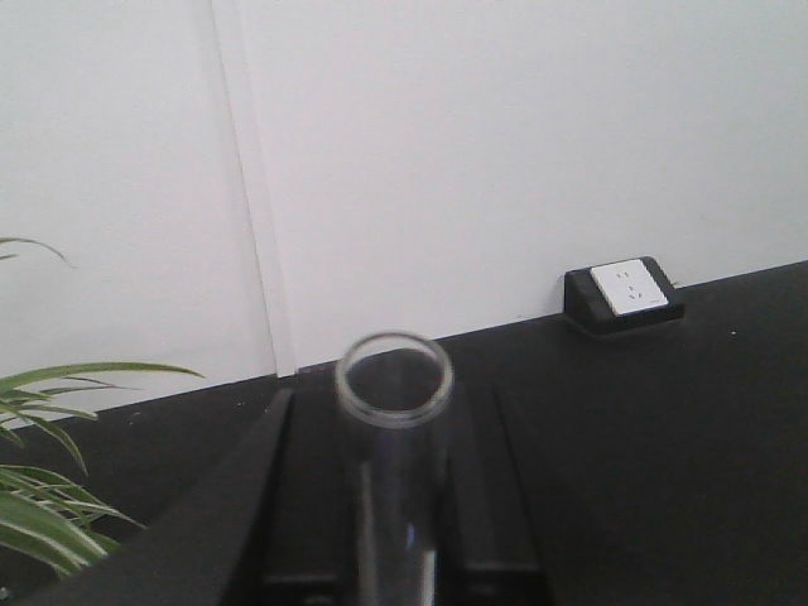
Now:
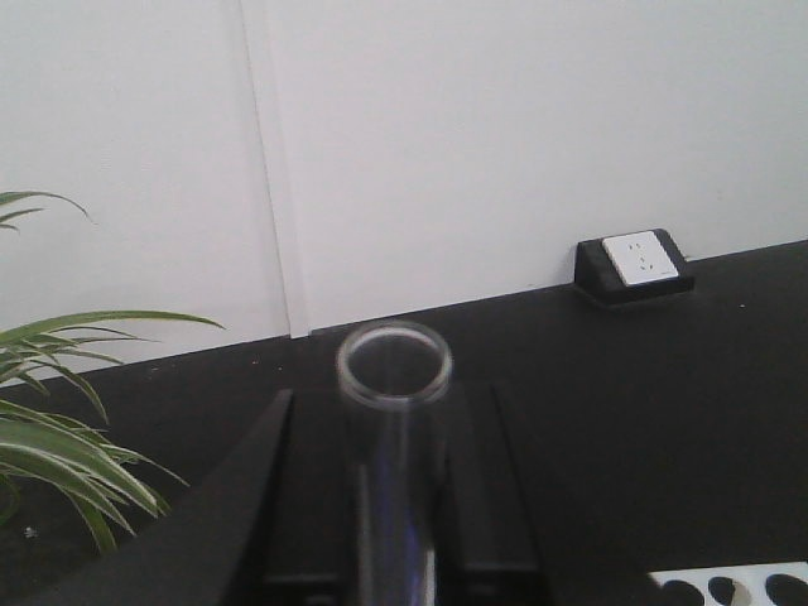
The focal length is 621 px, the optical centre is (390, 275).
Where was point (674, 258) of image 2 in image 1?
[663, 285]
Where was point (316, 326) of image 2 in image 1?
[302, 364]
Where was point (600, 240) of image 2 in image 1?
[588, 269]
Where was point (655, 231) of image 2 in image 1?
[643, 259]
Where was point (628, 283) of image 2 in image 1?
[617, 312]
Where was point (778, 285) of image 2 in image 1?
[768, 311]
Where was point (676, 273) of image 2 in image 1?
[665, 301]
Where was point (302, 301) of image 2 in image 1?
[287, 338]
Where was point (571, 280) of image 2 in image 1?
[560, 311]
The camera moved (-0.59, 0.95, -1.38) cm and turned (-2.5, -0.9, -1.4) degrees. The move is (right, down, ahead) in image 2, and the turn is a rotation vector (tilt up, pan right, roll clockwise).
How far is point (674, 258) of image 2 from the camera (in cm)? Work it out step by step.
Match in image 1: (663, 285)
Lens distortion: small
Corrected for the turn = (663, 285) rotated by (2.5, 0.9, 1.4) degrees = (675, 265)
Shift in y = 265 - 258 = 7 px, too small to triangulate
Depth: about 91.6 cm
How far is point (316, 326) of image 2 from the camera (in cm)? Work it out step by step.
Match in image 1: (302, 364)
Lens distortion: small
Corrected for the turn = (302, 364) rotated by (2.5, 0.9, 1.4) degrees = (311, 334)
Shift in y = 334 - 326 = 8 px, too small to triangulate
Depth: about 86.8 cm
